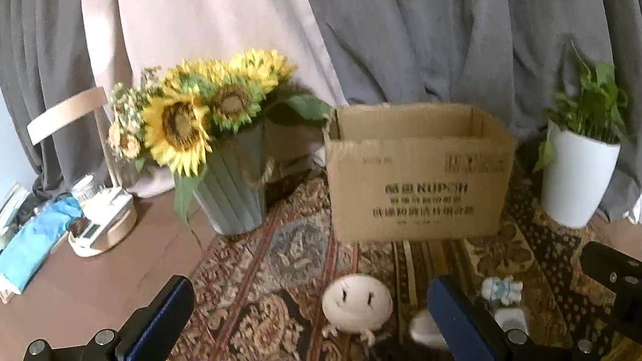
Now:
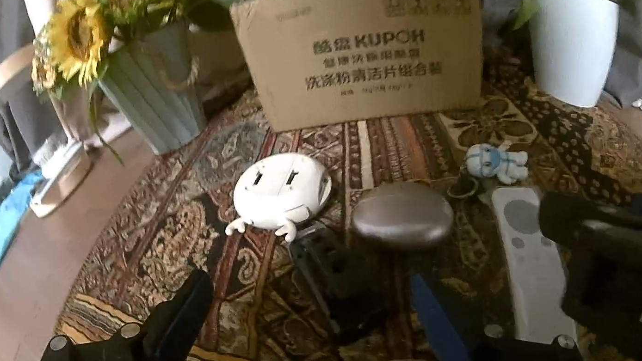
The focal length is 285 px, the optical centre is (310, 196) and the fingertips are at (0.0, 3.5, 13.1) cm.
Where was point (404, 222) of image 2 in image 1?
[440, 332]
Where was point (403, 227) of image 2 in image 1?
[439, 336]
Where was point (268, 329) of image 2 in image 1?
out of view
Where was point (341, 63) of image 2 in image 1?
[403, 202]
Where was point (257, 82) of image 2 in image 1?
[333, 203]
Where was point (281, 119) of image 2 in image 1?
[346, 234]
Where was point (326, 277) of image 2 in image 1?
out of view
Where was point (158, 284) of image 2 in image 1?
out of view
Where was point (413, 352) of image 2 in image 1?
out of view
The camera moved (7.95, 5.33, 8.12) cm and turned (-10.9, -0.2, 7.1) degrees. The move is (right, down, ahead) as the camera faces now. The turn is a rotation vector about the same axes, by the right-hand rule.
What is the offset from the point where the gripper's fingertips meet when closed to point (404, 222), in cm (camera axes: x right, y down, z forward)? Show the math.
Match in image 1: (440, 332)
Lens distortion: too large to triangulate
Depth ~ 15.2 cm
Right of the camera ~ 5.2 cm
Down from the camera ~ 1.4 cm
Offset = (right, down, depth) - fingertips = (5.2, 1.4, 15.2) - (0.0, 3.5, 13.1) = (5.2, -2.1, 2.1) cm
Would closing now pinch that exact spot? no
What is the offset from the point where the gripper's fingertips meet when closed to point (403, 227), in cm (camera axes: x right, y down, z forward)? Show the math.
Match in image 1: (439, 336)
Lens distortion: too large to triangulate
Depth ~ 15.1 cm
Right of the camera ~ 5.1 cm
Down from the camera ~ 1.7 cm
Offset = (right, down, depth) - fingertips = (5.1, 1.7, 15.1) - (0.0, 3.5, 13.1) = (5.1, -1.8, 2.0) cm
Would closing now pinch that exact spot? no
